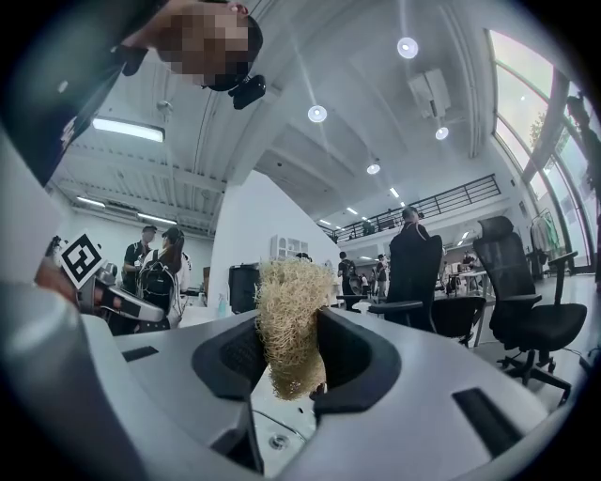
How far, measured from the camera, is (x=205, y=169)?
2.113 m

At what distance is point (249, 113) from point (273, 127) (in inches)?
16.13

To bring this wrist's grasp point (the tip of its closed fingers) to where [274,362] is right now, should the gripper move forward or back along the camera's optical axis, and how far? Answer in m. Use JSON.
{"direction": "back", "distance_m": 0.024}

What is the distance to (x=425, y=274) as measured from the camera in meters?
0.632

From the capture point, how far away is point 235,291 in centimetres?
168.0

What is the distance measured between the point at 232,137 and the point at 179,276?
5.946 feet

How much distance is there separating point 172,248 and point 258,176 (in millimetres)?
2994

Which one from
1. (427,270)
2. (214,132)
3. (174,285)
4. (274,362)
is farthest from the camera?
(214,132)

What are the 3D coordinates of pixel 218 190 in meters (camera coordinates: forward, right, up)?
(2.400, -1.486, 0.919)

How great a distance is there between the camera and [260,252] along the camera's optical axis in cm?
314.3

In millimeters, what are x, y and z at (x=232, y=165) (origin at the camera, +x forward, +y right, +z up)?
(2107, -1087, 1224)

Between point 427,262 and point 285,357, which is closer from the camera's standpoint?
point 285,357

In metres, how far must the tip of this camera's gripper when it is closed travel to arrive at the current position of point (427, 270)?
0.904

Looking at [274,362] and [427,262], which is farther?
[427,262]

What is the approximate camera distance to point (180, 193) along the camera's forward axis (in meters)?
2.677

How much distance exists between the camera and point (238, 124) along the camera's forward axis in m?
1.421

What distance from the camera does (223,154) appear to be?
73.18 inches

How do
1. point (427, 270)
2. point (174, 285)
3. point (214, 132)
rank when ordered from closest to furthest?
1. point (427, 270)
2. point (174, 285)
3. point (214, 132)

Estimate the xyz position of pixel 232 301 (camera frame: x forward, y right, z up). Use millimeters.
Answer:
(1658, -838, -793)

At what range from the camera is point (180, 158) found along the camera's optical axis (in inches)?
70.11

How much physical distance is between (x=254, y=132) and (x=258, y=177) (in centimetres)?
223.0

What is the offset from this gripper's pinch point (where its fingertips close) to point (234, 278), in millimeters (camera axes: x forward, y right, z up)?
(1646, -826, -462)

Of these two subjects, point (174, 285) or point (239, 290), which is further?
point (239, 290)

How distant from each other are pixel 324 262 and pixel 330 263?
29.1 centimetres

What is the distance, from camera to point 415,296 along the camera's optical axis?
0.665 m

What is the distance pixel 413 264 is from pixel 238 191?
2.417m

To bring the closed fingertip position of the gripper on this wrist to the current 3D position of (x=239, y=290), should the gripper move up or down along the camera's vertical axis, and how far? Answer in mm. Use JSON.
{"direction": "down", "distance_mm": 584}
